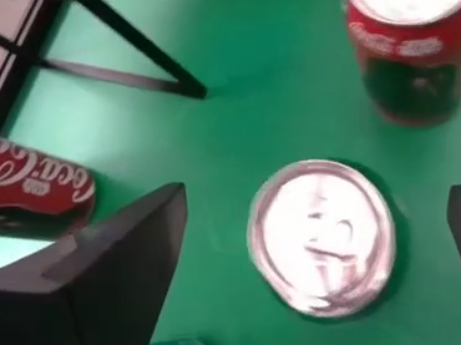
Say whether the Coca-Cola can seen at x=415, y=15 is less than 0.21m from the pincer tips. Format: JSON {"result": true}
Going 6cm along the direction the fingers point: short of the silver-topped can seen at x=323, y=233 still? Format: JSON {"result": false}
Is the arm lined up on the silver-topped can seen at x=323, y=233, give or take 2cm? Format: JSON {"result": false}
